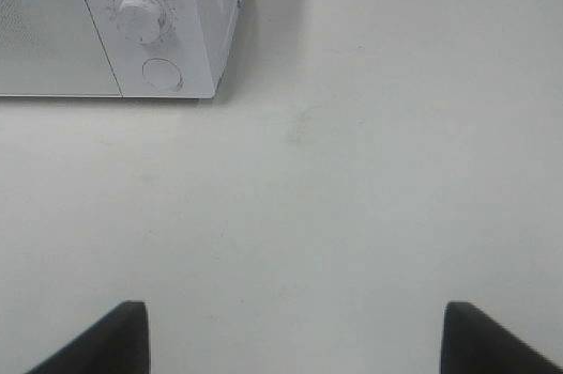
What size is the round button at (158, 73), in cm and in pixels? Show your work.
Actual span ≈ 3.6 cm
Edge pixels: (142, 73), (180, 73)
Apparent span = 180 − 142 = 38 px
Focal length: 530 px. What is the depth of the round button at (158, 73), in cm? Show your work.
Depth = focal length × actual span ÷ apparent span = 530 × 3.6 ÷ 38 = 50.2 cm
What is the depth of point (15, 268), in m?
0.43
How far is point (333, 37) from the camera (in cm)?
60.8
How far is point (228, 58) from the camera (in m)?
0.59
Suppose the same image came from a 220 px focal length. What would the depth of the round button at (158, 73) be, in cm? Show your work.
Depth = focal length × actual span ÷ apparent span = 220 × 3.6 ÷ 38 = 20.8 cm
